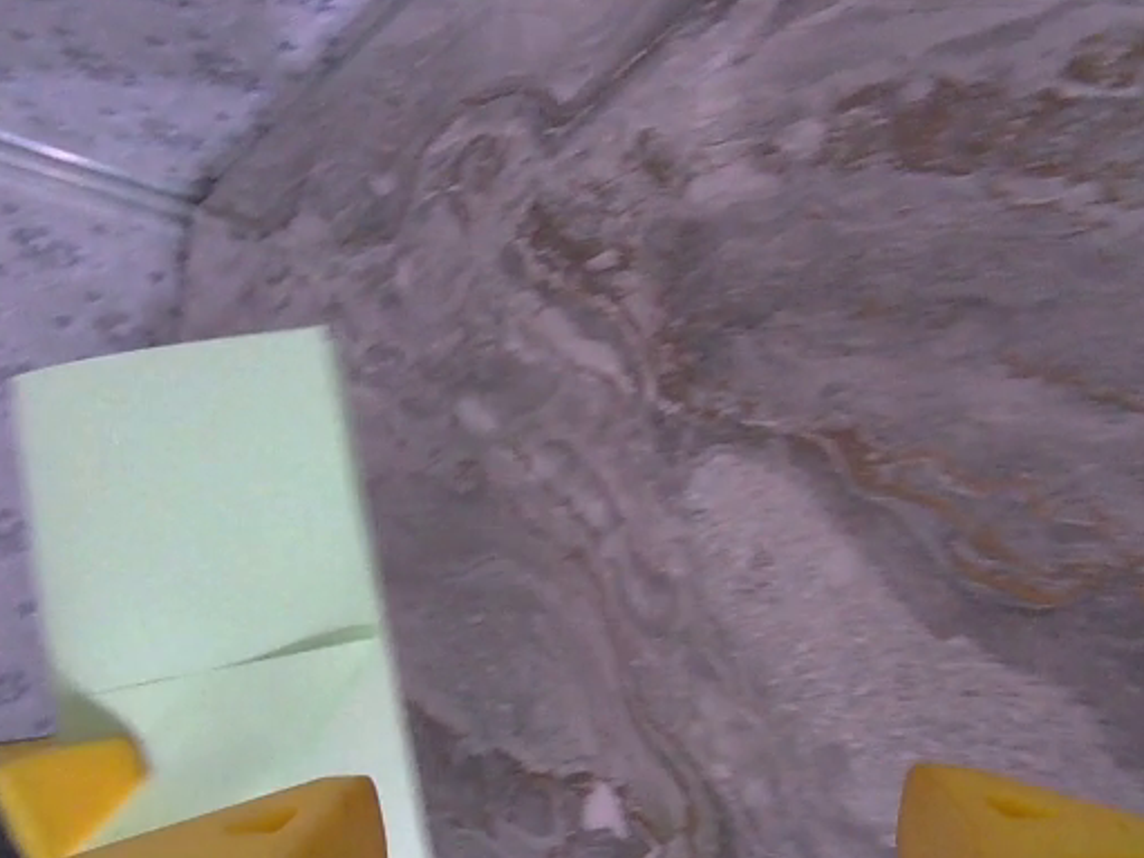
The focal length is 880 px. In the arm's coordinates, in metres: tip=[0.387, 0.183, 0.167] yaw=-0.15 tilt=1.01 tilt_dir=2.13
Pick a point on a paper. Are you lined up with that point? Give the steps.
Paper: pixel (204, 549)
Going straight down, the gripper lands at: (1126, 751)
Error right in the picture: about -0.216 m
Error up in the picture: about 0.061 m
Picture right, in the arm's axes = (cos(yaw), sin(yaw)) = (cos(-0.15), sin(-0.15)) = (0.989, -0.149)
Picture up, in the arm's axes = (-sin(yaw), cos(yaw)) = (0.149, 0.989)
Move = error right * picture right + error up * picture up = -0.216 * (0.989, -0.149) + 0.061 * (0.149, 0.989) = (-0.205, 0.093) m
Target = tip + move = (0.387, 0.183) + (-0.205, 0.093) = (0.182, 0.276) m
Length of the move = sqrt((-0.205)^2 + 0.093^2) = 0.225 m
Lined up (within 0.02 m)? 0.225 >= 0.02, so no
